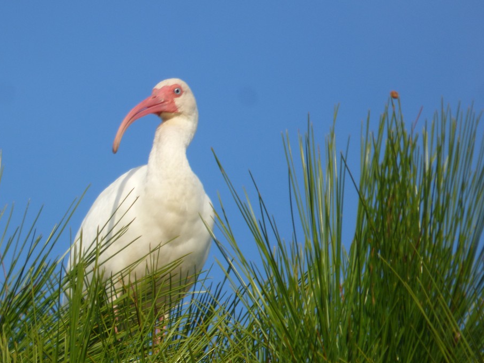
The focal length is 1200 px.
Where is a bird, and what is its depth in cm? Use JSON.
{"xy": [153, 206], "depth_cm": 193.0}
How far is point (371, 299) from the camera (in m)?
1.14
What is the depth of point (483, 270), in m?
1.13
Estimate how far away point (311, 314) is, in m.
1.16
